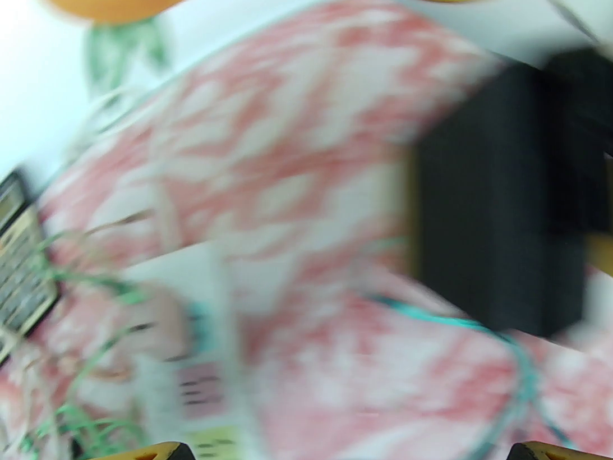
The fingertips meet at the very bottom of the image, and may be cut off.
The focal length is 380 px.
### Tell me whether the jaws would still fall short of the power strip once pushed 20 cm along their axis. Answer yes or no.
No

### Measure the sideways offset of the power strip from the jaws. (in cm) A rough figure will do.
Left: 9 cm

